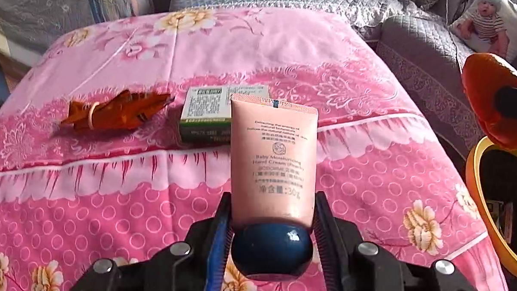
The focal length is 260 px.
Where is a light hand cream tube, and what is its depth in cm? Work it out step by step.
Location: (273, 134)
Opposite edges: (231, 186), (314, 187)
Span in pixels = √((314 - 231)² + (187 - 186)²) = 83 px
Real span ≈ 3.5 cm
Depth = focal length × real span / span in pixels = 260 × 3.5 / 83 = 11.0 cm
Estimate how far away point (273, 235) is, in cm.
9.0
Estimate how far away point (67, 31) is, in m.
1.023
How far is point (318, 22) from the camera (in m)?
0.501
